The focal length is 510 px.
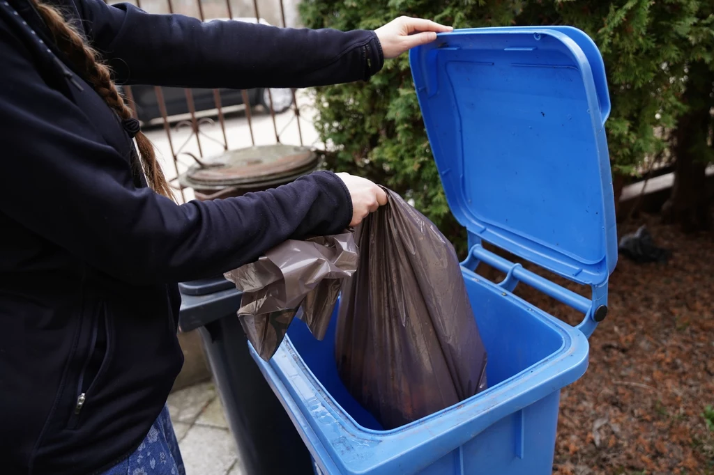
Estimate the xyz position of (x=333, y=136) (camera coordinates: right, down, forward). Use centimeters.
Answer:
(-13, -56, 289)

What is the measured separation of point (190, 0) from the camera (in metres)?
5.23

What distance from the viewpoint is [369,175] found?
2910 mm

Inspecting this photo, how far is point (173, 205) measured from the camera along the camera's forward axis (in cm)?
84

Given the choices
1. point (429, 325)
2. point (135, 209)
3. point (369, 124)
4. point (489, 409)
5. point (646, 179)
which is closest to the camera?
point (135, 209)

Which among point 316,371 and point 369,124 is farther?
point 369,124

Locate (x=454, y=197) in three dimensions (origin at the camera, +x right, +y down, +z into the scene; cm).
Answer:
(34, -14, 177)

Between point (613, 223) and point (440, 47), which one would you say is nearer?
point (613, 223)

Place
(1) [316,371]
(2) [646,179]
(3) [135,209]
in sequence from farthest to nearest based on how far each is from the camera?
(2) [646,179] → (1) [316,371] → (3) [135,209]

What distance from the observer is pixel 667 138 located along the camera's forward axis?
136 inches

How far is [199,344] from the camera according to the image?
3.05m

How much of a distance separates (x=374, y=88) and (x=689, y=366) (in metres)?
2.08

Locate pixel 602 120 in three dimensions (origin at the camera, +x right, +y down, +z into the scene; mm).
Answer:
(526, -252, 1105)

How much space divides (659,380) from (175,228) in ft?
8.16

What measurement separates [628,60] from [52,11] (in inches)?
81.7

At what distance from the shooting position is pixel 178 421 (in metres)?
2.84

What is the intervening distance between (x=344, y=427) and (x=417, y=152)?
1586 mm

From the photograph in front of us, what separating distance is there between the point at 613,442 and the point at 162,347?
1.99m

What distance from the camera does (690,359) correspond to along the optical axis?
2.57 meters

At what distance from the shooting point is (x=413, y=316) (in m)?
1.29

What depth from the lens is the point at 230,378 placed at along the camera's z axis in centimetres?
185

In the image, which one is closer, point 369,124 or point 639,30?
point 639,30

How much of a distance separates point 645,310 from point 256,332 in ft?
8.45
